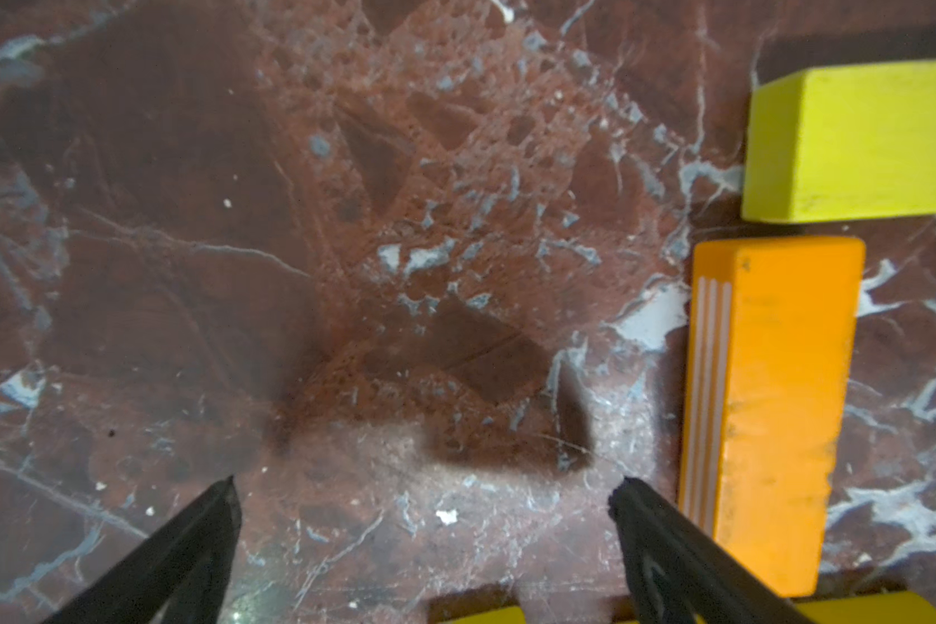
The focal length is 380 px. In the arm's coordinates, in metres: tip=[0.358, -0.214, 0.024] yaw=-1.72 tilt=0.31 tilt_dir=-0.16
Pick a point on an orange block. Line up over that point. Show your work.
Orange block: pixel (769, 406)
Where the gripper would land: (427, 468)
Gap right in the image ≈ 0.079 m
Gap up in the image ≈ 0.025 m
Image right, in the arm's axes = (cos(yaw), sin(yaw)) = (cos(-1.72), sin(-1.72)) = (-0.149, -0.989)
Image up, in the arm's axes = (-sin(yaw), cos(yaw)) = (0.989, -0.149)
Move = gap right × image right + gap up × image up = 0.079 × (-0.149, -0.989) + 0.025 × (0.989, -0.149) = (0.013, -0.082) m
Goal = tip + move = (0.358, -0.214) + (0.013, -0.082) = (0.371, -0.296) m
Length of the move = √(0.013² + (-0.082)²) = 0.083 m
Already lined up (within 0.02 m)? 0.083 ≥ 0.02, so no
